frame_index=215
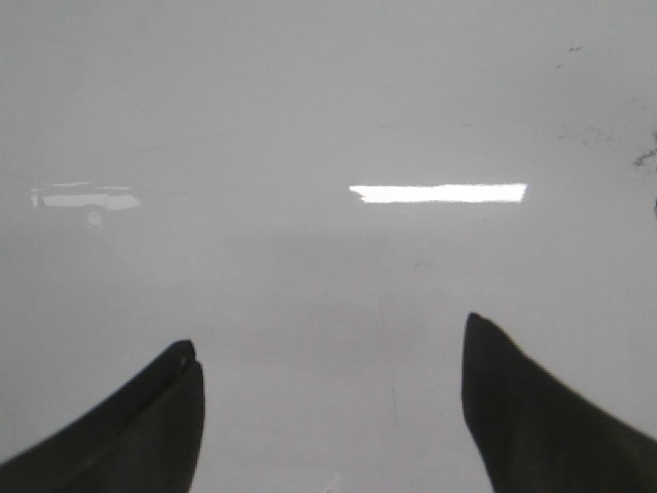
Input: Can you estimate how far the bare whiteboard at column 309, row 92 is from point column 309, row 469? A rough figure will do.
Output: 28cm
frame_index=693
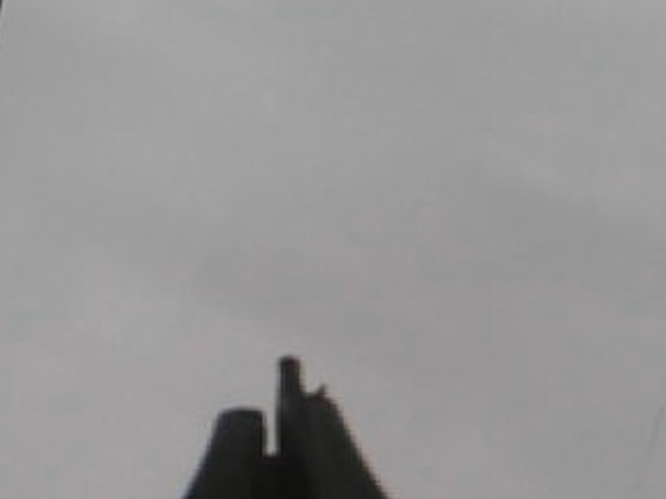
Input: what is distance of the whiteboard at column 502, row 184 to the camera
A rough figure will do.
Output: 34cm
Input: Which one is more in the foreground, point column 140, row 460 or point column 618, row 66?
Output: Point column 618, row 66
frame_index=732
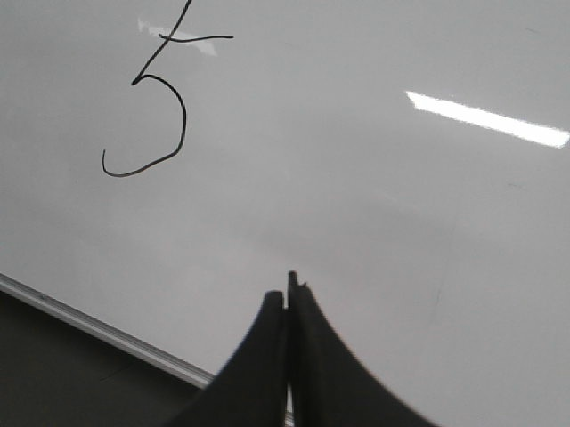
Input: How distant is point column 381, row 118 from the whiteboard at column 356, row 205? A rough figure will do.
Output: 7cm
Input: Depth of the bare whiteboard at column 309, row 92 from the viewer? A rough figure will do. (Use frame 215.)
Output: 37cm
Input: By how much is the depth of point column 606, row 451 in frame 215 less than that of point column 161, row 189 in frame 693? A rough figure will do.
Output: 30cm
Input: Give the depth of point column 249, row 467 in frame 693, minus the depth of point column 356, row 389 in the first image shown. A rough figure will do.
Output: -27cm
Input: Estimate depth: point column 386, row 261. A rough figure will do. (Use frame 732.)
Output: 33cm
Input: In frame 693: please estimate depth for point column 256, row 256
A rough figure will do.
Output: 36cm
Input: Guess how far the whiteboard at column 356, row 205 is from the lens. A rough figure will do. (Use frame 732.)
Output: 34cm
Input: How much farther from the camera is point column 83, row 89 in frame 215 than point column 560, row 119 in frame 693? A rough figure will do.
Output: 7cm
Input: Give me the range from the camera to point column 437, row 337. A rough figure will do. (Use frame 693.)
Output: 35cm
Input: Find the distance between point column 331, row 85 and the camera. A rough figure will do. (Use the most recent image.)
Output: 33cm
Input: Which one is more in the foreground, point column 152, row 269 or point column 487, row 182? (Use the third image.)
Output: Point column 487, row 182
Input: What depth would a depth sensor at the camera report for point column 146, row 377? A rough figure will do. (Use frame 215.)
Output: 9cm
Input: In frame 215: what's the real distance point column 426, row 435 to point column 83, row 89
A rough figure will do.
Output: 37cm
